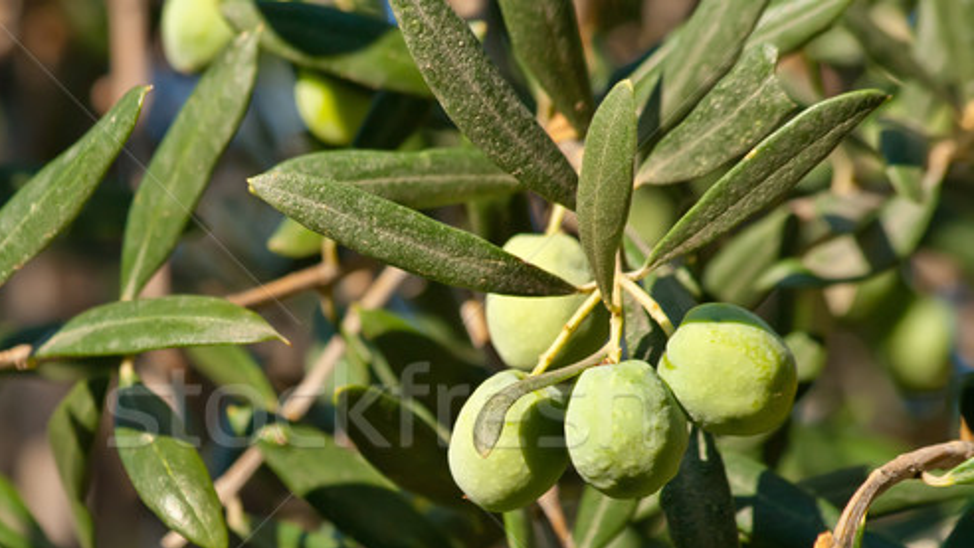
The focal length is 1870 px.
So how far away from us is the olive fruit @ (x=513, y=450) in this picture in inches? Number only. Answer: 11.0
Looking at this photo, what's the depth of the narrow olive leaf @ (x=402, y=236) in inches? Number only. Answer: 11.3
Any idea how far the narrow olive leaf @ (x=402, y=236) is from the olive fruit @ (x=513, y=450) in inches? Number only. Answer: 1.5
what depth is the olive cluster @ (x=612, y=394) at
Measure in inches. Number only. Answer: 10.5
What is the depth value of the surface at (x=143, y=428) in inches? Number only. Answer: 13.6
